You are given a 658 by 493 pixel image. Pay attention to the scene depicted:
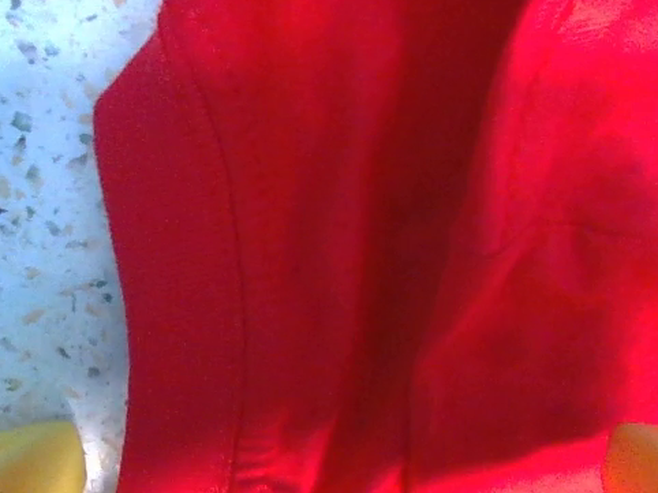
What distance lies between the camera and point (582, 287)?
99mm

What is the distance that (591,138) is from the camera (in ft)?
0.318

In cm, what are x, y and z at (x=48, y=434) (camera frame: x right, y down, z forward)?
(-4.5, 3.0, 8.4)

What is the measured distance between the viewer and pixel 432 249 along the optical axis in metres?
0.094

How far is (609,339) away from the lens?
0.099m

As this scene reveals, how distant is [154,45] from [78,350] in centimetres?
5.2

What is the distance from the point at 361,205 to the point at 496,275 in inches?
1.09

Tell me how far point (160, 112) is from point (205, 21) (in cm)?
1.6

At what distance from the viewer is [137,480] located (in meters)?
0.092

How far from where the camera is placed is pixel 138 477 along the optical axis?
0.092m

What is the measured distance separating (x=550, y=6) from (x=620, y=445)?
74 mm

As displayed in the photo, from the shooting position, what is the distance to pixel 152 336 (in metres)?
0.090

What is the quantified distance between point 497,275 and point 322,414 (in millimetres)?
40

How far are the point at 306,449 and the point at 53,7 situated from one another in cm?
8.3

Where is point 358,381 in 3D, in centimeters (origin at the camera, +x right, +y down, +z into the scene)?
(0.5, 2.4, 9.5)

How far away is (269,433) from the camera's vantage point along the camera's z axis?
93mm

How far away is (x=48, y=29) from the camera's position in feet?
0.264

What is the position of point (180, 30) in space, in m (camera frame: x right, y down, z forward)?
(-0.023, -0.034, 0.084)
